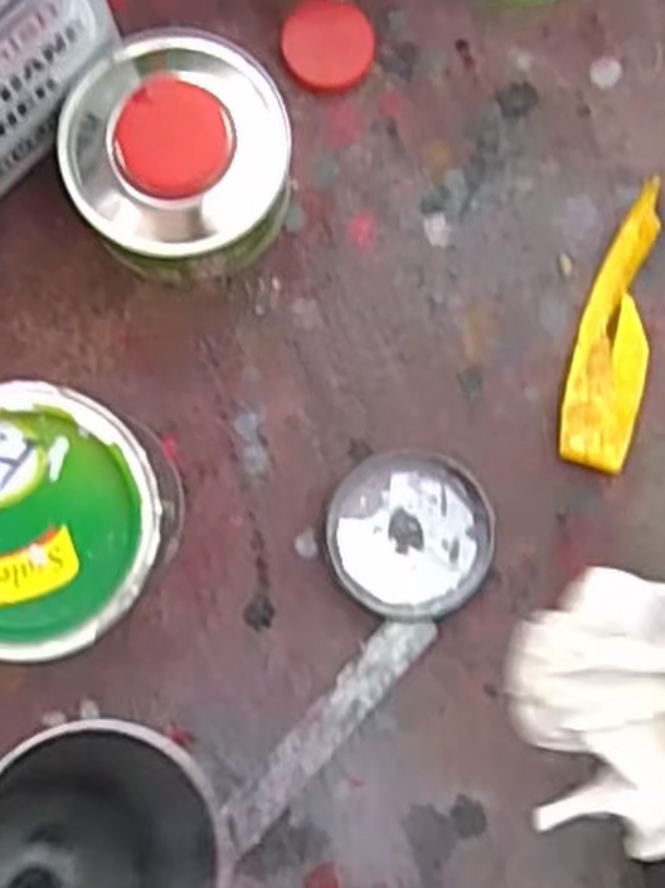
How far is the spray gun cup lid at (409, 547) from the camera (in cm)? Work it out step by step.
Opposite edges: (322, 534), (495, 534)
True span ≈ 8.1 cm
Apparent span = 495 - 322 = 173 px
Focal length ≈ 1130 px
Depth = focal length * true span / apparent span = 1130 * 8.1 / 173 = 52.9 cm
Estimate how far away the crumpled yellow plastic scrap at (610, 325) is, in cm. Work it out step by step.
Opposite edges: (652, 178), (590, 470)
True span ≈ 14.3 cm
Apparent span = sqrt((652 - 590)^2 + (470 - 178)^2) = 299 px
Depth = focal length * true span / apparent span = 1130 * 14.3 / 299 = 54.0 cm
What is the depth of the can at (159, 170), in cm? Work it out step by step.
Opposite edges: (173, 29), (173, 281)
True span ≈ 11.4 cm
Apparent span = 281 - 29 = 252 px
Depth = focal length * true span / apparent span = 1130 * 11.4 / 252 = 51.1 cm
